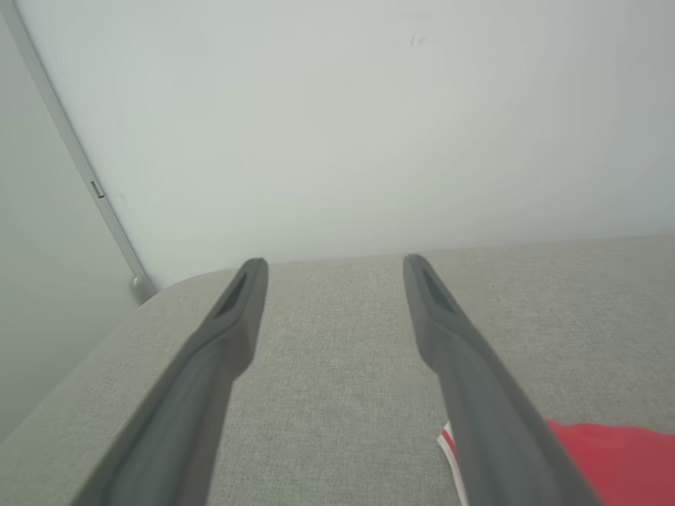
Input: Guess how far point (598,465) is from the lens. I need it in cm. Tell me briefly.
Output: Point (598,465) sits 18.0 cm from the camera.
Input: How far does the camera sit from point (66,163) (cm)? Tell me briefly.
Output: Point (66,163) is at a depth of 66.9 cm.
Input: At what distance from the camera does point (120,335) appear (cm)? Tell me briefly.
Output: From the viewpoint of this photo, point (120,335) is 42.4 cm away.
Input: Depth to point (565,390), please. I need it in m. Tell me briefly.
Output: Point (565,390) lies at roughly 0.226 m from the camera.
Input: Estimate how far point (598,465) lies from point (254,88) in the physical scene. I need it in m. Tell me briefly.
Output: Between point (254,88) and point (598,465), the distance is 0.628 m.
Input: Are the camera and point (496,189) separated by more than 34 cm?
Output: Yes
